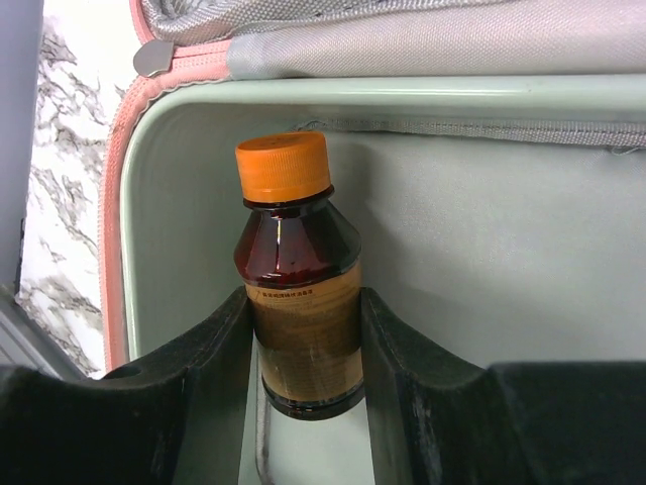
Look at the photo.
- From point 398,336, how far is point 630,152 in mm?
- Approx. 93 mm.
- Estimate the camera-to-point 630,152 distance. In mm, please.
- Approx. 118 mm.
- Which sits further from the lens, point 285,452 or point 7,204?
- Point 7,204.
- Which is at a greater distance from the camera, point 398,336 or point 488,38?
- Point 398,336.
